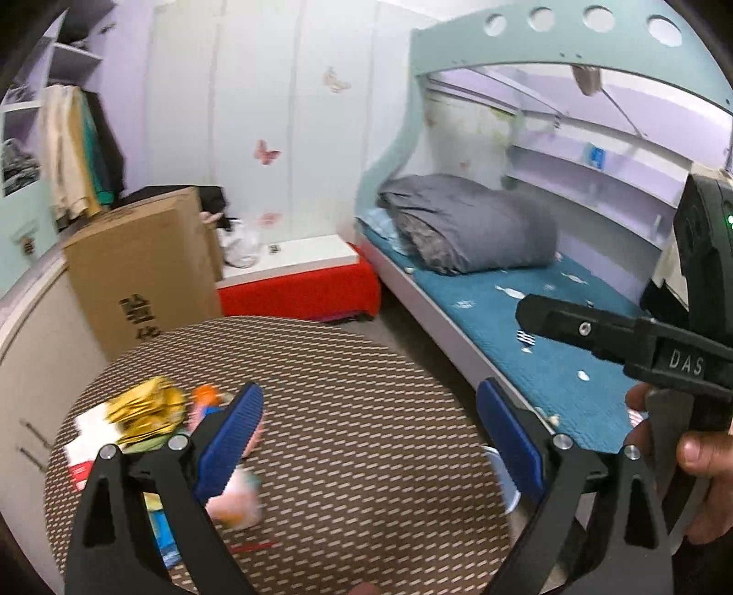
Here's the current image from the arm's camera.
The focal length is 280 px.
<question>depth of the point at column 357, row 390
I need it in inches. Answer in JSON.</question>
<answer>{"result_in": 12.6}</answer>
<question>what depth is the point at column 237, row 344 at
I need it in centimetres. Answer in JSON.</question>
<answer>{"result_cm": 36.9}</answer>
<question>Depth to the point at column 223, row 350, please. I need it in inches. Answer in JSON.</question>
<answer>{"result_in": 14.1}</answer>
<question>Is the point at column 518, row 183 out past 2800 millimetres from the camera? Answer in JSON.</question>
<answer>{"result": false}</answer>
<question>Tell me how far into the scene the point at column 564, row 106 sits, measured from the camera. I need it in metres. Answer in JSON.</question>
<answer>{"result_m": 1.125}</answer>
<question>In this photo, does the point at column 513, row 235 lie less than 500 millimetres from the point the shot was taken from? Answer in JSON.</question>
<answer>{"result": false}</answer>
